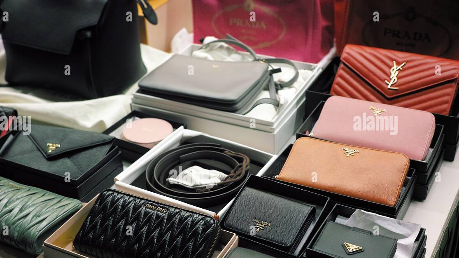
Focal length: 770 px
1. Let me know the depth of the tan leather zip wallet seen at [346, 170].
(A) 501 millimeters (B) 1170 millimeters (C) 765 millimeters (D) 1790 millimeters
B
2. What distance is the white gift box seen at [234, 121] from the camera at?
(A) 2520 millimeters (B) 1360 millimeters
B
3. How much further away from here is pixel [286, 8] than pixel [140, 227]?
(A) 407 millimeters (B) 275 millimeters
A
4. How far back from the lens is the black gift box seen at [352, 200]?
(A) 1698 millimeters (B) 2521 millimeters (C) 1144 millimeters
C
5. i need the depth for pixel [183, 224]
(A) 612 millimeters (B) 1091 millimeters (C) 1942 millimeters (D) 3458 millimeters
B
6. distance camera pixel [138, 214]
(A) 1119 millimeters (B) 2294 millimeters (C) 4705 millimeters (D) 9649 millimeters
A
